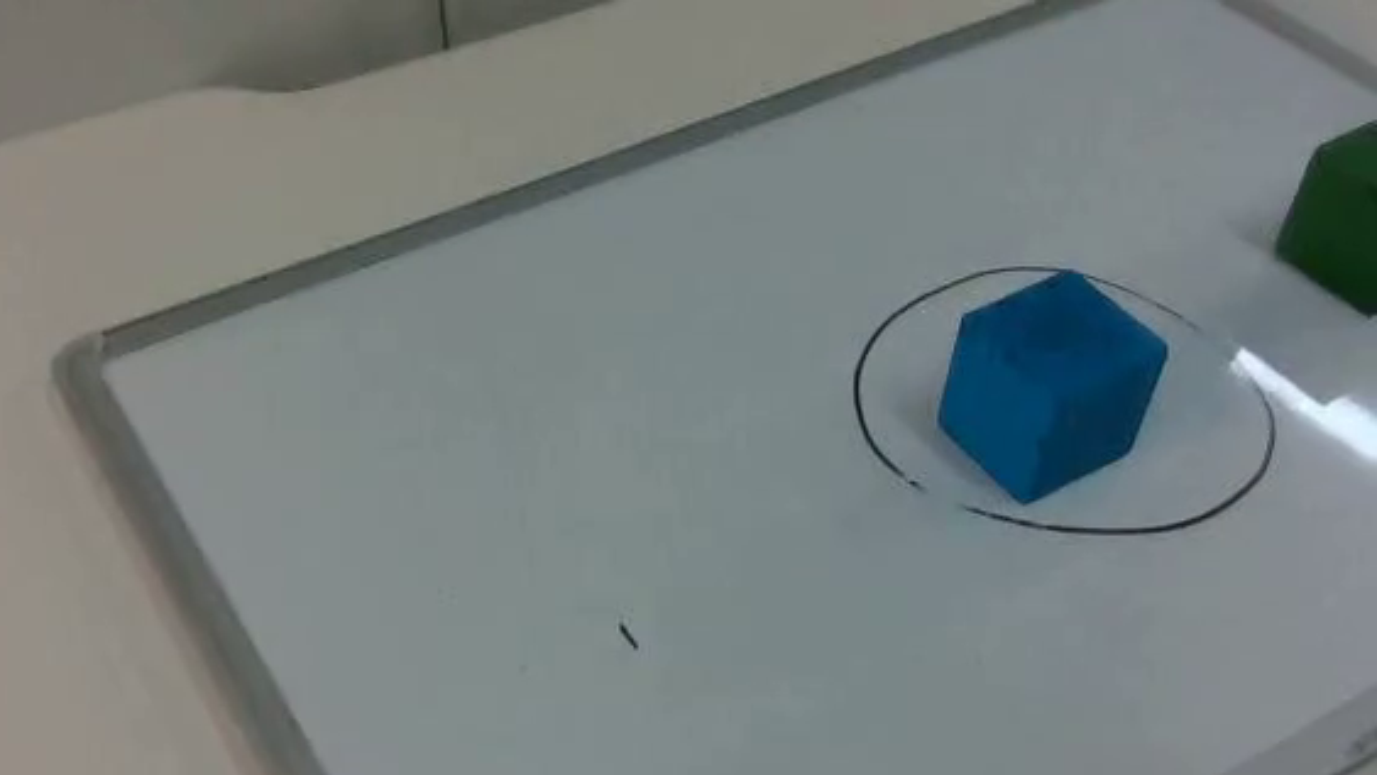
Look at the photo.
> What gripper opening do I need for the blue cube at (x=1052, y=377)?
7.6 centimeters.
